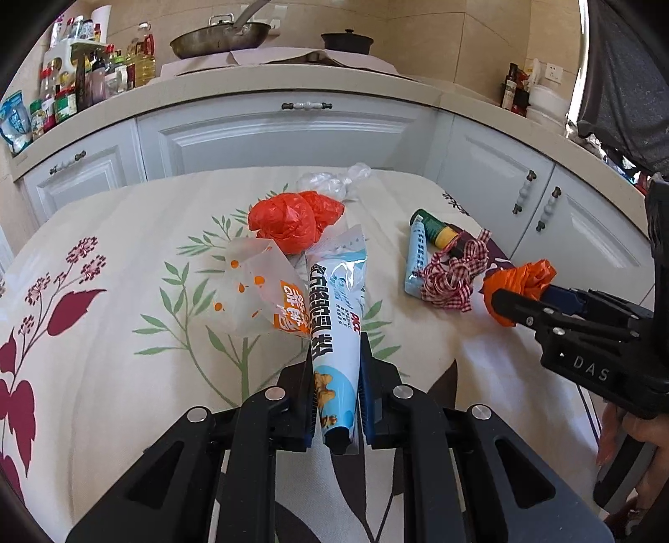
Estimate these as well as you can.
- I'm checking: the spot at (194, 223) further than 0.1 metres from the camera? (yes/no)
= Yes
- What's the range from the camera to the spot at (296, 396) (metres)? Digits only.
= 0.078
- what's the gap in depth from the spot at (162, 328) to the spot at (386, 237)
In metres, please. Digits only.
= 0.101
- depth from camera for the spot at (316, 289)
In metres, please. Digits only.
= 0.110
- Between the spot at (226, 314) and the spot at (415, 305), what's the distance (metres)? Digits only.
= 0.133
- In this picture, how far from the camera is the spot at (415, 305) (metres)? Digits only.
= 0.181
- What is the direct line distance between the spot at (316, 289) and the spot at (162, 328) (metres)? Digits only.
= 0.117
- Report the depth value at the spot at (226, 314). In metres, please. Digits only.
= 0.158
